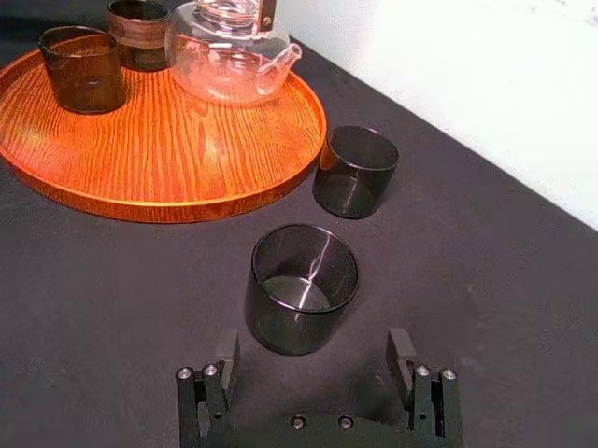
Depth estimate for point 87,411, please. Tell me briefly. Point 87,411 sits about 8 in away.
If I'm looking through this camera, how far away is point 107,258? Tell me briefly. Close to 10 in.
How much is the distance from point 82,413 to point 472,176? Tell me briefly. I get 16 in.
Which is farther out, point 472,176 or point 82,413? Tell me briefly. Point 472,176, by depth.
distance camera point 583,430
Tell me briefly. Point 583,430 sits about 9 in away.
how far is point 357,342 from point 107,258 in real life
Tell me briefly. Looks like 7 in.
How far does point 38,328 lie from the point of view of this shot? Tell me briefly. Point 38,328 sits about 9 in away.
